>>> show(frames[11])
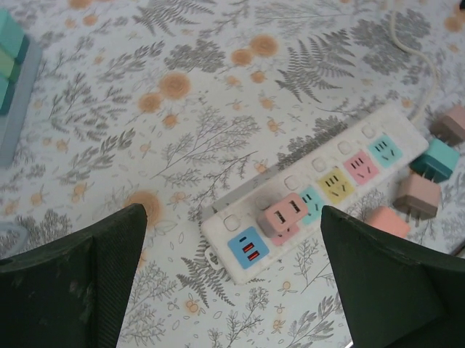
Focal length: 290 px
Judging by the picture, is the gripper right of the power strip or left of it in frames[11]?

left

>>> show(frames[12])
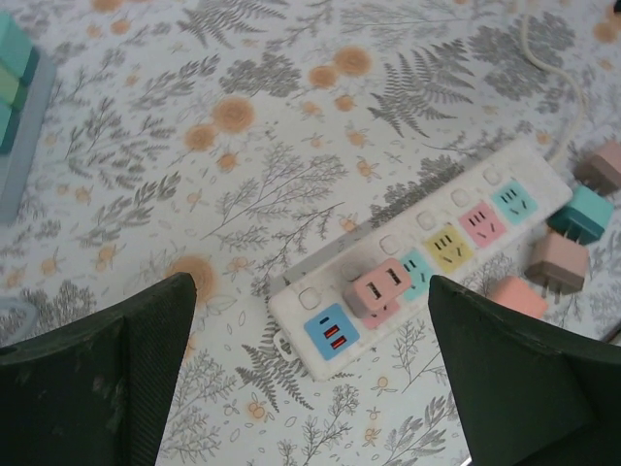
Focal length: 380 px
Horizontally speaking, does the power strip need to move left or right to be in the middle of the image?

left

